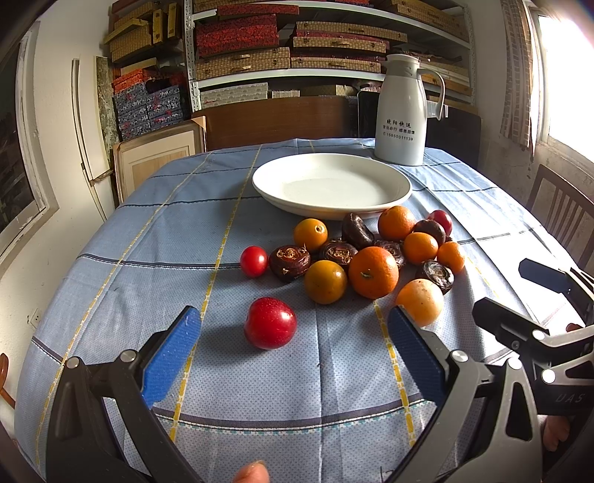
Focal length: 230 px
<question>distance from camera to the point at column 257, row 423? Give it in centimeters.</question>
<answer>It's about 11.4 centimeters away.</answer>
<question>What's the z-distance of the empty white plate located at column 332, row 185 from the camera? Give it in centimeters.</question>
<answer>Around 38.5 centimeters.</answer>
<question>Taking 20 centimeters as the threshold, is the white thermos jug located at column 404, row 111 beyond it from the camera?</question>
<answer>Yes</answer>
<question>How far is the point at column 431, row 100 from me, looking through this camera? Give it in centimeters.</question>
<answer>The point at column 431, row 100 sits about 105.0 centimeters away.</answer>
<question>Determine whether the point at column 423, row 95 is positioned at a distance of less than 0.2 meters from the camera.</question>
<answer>No</answer>
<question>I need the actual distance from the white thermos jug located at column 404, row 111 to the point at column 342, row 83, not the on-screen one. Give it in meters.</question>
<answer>The distance is about 0.943 meters.</answer>
